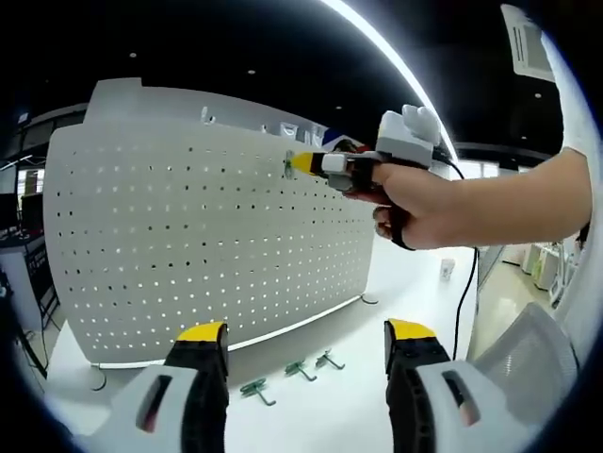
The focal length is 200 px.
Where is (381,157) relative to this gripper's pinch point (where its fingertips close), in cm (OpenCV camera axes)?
(8.3, -12.8, 6.4)

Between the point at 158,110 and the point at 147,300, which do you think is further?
the point at 158,110

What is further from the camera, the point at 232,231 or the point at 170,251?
the point at 232,231

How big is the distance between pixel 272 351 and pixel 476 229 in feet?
1.189

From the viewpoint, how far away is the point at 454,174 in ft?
13.515

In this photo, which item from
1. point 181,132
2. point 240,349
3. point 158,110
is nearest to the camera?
point 181,132

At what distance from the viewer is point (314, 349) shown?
33.3cm

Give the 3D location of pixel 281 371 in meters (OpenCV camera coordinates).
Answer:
(-0.039, 0.233, 0.271)

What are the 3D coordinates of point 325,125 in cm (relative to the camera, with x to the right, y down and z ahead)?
(40.9, -205.6, 350.8)

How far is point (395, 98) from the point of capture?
95.66 inches

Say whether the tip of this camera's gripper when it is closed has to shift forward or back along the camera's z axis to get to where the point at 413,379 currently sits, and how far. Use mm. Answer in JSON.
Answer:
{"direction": "back", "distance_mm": 74}

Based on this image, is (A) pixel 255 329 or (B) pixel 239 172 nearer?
(B) pixel 239 172

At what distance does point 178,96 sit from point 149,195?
2.872m

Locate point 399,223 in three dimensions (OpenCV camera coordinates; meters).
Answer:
(0.110, -0.009, 0.213)

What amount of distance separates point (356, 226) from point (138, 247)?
453mm

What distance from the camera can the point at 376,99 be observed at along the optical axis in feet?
8.388

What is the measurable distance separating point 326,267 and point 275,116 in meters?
3.162

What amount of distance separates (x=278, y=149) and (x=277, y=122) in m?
3.117

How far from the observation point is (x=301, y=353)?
0.322m

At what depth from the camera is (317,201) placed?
1.248 ft

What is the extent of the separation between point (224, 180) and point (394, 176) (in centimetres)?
21.7

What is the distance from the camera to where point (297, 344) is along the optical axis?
34.5 centimetres

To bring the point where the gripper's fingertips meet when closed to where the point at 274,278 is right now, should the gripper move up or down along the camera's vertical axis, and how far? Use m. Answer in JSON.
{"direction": "down", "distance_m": 0.034}

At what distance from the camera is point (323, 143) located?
11.611 feet

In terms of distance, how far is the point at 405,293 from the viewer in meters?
0.583

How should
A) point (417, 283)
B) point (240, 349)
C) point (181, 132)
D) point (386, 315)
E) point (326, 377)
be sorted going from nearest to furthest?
point (181, 132) → point (326, 377) → point (240, 349) → point (386, 315) → point (417, 283)

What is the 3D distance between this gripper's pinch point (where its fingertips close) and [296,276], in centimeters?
25.9
